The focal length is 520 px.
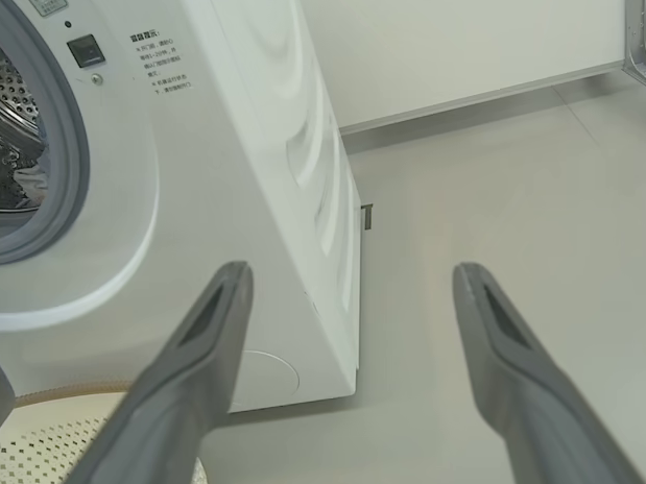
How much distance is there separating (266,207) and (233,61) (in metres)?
0.120

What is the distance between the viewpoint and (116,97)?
0.405m

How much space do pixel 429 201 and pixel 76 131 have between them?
65.5cm

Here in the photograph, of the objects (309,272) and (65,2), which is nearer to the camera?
(65,2)

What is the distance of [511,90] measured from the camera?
3.459 ft

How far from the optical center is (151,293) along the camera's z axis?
49.8 centimetres

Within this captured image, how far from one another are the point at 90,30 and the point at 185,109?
8.6 centimetres

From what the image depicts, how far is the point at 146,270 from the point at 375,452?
12.21 inches

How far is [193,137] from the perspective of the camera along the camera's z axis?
40.2cm

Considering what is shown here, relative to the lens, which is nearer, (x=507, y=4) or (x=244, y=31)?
(x=244, y=31)

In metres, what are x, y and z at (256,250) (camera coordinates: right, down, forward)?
(-0.061, 0.009, 0.462)

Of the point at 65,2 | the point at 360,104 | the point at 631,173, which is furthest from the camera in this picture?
the point at 360,104

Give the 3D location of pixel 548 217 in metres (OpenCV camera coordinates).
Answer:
(0.355, -0.038, 0.803)

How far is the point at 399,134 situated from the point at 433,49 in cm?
25.1

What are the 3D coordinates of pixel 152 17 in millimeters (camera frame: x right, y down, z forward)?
(-116, -153, 358)

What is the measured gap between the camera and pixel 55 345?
54.8 centimetres

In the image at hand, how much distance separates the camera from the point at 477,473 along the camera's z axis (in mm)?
494

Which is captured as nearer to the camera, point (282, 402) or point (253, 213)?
point (253, 213)

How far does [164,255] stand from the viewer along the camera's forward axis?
0.468 metres

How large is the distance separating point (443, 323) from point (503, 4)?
0.646m

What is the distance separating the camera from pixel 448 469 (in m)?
0.507

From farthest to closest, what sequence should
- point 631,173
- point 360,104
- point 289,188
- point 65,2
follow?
point 360,104 → point 631,173 → point 289,188 → point 65,2

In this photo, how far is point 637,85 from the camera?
1094 millimetres
